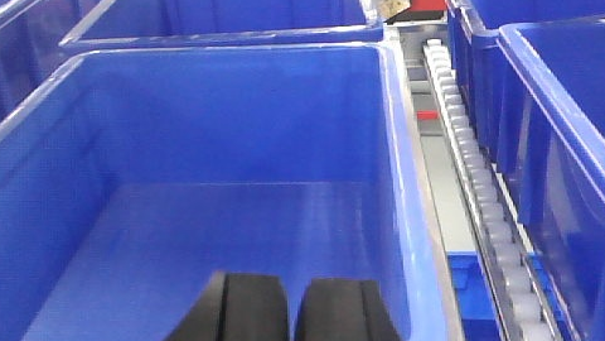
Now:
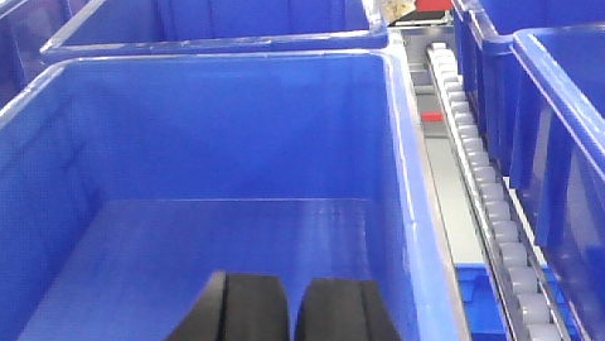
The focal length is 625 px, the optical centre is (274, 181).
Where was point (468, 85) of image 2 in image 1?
[460, 79]
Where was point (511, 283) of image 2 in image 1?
[496, 258]
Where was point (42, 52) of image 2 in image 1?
[61, 45]
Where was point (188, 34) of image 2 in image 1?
[195, 29]
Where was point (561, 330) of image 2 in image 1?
[540, 298]
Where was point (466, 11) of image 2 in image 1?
[458, 8]
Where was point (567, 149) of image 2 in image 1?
[546, 133]
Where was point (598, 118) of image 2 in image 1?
[571, 102]
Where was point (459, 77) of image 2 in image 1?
[452, 72]
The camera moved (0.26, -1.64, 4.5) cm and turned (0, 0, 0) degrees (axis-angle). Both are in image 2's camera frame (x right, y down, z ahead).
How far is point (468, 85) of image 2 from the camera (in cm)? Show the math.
Same point in image 1: (460, 79)
Lens distortion: small
Without the rotation = (460, 79) rotated by (0, 0, 0) degrees = (460, 79)
Parallax in x = 460 - 468 = -8 px, too small to triangulate
Estimated depth ≈ 88.7 cm
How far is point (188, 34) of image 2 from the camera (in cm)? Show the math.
Same point in image 1: (195, 29)
Lens distortion: small
Without the rotation = (195, 29) rotated by (0, 0, 0) degrees = (195, 29)
Parallax in x = 195 - 188 = 7 px, too small to triangulate
Estimated depth ≈ 109.0 cm
